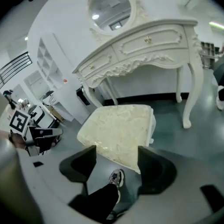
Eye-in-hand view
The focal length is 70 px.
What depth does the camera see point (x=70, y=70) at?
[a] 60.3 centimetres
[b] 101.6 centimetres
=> [b]
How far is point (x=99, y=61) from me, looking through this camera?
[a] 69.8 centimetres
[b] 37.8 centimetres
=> [b]
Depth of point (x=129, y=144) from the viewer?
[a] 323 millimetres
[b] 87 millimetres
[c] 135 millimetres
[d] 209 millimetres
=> [d]
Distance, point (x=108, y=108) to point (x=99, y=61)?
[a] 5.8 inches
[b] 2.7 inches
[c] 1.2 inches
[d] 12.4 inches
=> [d]
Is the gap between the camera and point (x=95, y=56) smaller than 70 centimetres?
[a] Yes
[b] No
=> [a]
